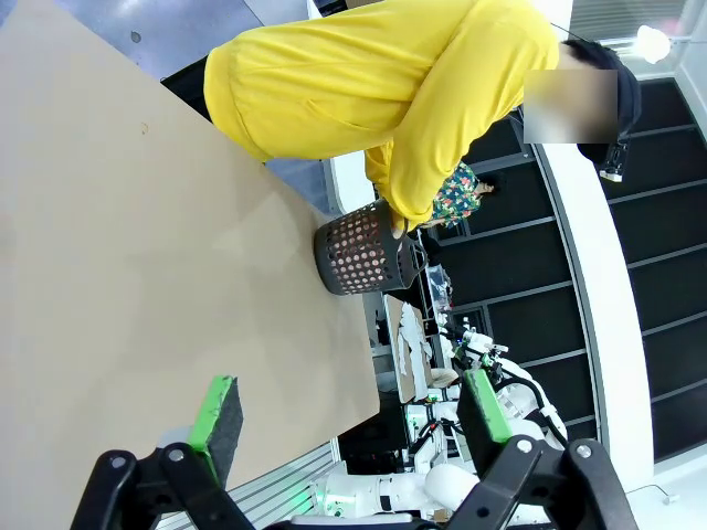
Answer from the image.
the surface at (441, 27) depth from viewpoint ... 0.65 m
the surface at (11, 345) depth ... 0.25 m
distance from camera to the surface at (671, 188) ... 3.22 m
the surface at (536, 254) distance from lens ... 4.08 m
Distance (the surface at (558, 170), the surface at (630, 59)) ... 1.74 m
